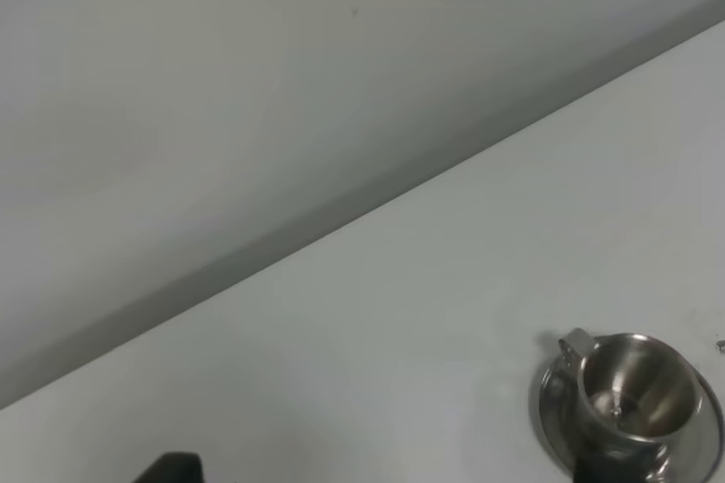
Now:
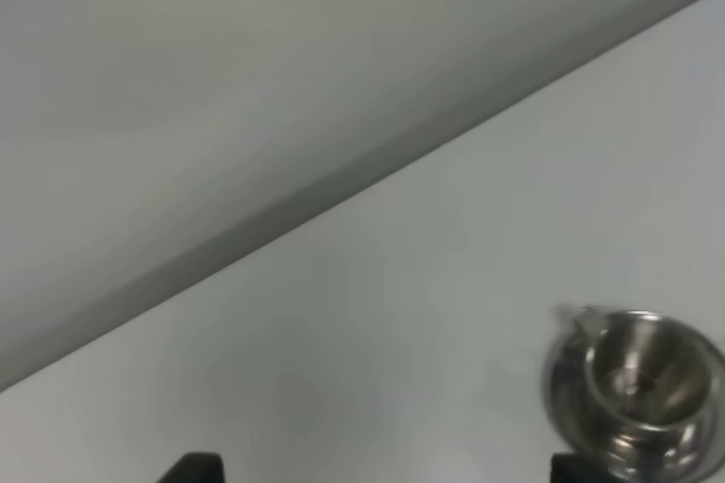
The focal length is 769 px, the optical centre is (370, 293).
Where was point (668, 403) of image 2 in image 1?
[650, 421]
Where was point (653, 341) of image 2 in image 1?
[639, 361]
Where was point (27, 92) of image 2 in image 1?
[27, 112]
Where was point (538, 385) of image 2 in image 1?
[527, 409]
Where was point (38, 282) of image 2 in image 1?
[14, 316]
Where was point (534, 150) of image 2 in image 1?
[508, 191]
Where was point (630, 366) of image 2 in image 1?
[615, 388]
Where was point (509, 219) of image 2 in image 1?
[488, 253]
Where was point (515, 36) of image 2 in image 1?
[483, 90]
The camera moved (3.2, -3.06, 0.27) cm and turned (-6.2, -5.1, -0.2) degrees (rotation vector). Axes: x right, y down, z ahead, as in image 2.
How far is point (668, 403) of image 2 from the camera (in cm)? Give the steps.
In image 1: (650, 421)
Lens distortion: small
Without the rotation = (650, 421) rotated by (6.2, 5.1, 0.2) degrees = (726, 341)
Parallax in y = 341 - 403 = -62 px
Pixels from centre = 341 - 293 = 48 px
Depth = (focal length · move down - pixels from centre · move ahead) / parallax = (769 · (-3.06) - 48 · 0.27) / (-62) = (-2353.14 - 12.96) / (-62) = -2366.1 / (-62) = 38.2 cm
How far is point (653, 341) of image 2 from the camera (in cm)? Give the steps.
In image 1: (639, 361)
Lens distortion: small
Without the rotation = (639, 361) rotated by (6.2, 5.1, 0.2) degrees = (717, 280)
Parallax in x = 717 - 653 = 64 px
Pixels from centre = 717 - 370 = 347 px
Depth = (focal length · move right - pixels from centre · move ahead) / parallax = (769 · 3.2 - 347 · 0.27) / 64 = (2460.8 - 93.69) / 64 = 2367.11 / 64 = 37.0 cm
